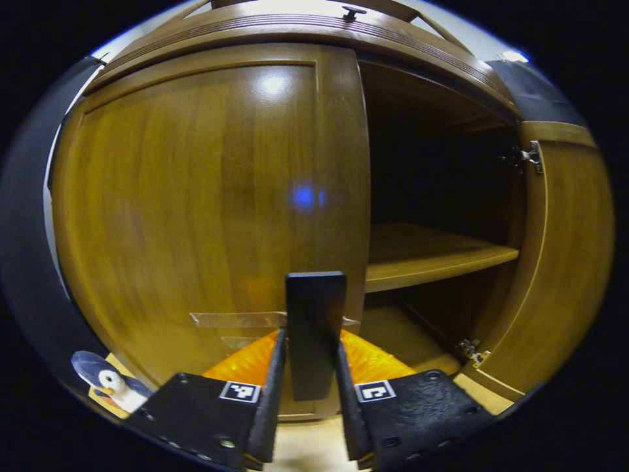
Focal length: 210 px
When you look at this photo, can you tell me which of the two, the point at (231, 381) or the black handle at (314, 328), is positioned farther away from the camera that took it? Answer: The black handle at (314, 328)
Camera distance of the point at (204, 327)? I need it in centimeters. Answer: 12 centimeters
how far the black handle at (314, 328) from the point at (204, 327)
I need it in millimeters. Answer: 82 millimeters
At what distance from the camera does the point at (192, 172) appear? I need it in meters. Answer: 0.10 meters
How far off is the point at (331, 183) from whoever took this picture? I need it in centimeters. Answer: 12 centimeters
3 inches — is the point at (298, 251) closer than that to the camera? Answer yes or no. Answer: No
